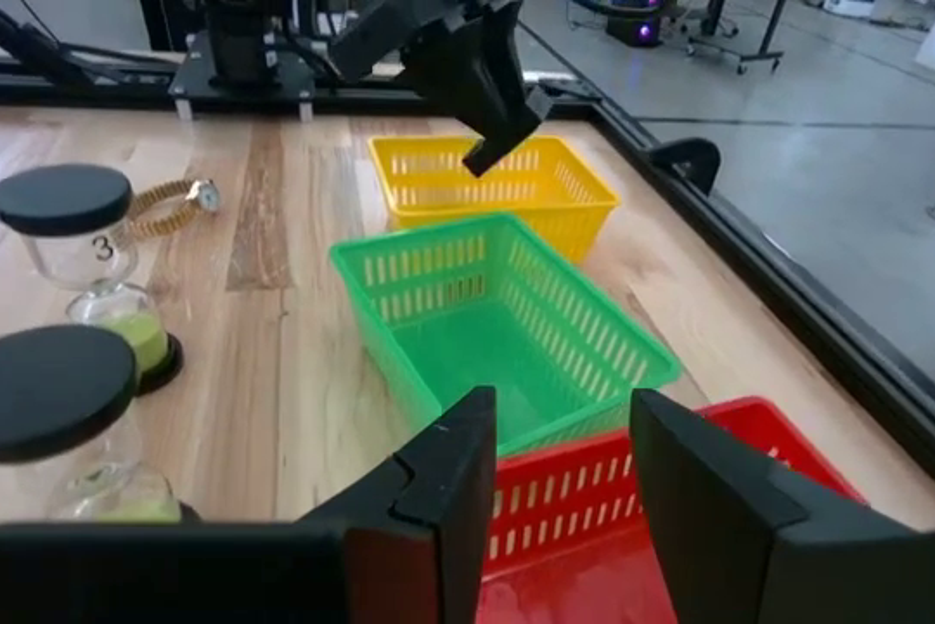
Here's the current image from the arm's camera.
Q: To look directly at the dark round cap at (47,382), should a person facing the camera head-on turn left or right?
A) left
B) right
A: B)
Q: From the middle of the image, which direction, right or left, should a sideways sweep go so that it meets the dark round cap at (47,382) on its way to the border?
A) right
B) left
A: B)
